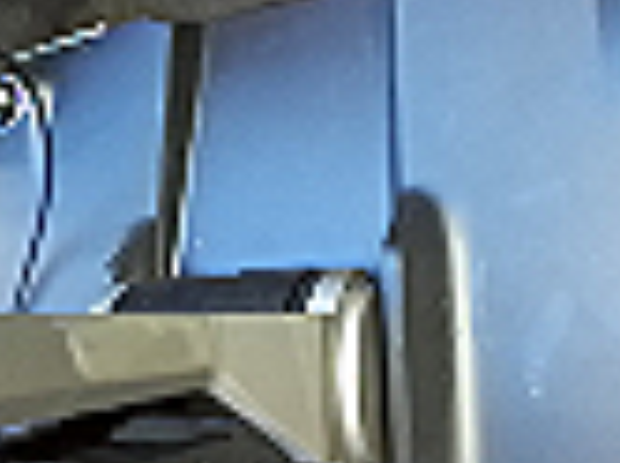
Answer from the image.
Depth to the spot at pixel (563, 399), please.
approx. 37.5 centimeters
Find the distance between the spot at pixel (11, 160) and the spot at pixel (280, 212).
approx. 27.0 centimeters
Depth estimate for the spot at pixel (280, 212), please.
approx. 49.8 centimeters
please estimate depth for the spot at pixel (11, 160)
approx. 58.1 centimeters
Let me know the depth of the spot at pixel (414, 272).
approx. 41.1 centimeters
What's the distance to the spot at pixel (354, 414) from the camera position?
approx. 34.0 centimeters
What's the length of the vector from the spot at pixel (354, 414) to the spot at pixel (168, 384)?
approx. 13.1 centimeters
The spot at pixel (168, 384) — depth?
approx. 24.0 centimeters
